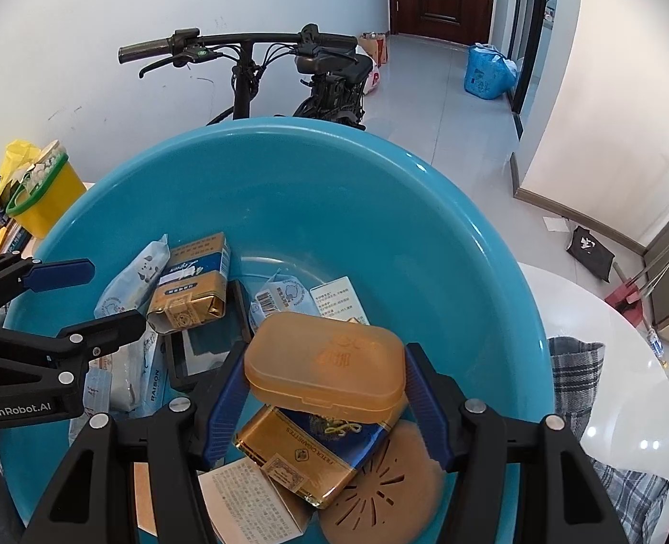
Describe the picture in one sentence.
A robot gripper holds a translucent orange case over a blue basin of small boxes and packets, with a bike and a tiled hallway behind.
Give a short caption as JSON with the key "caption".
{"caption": "Gripper picking items from a blue basin"}
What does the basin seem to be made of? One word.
Plastic
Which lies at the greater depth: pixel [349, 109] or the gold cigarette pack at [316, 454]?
Farther: pixel [349, 109]
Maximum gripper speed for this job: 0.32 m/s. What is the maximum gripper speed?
The maximum gripper speed is 0.32 m/s.
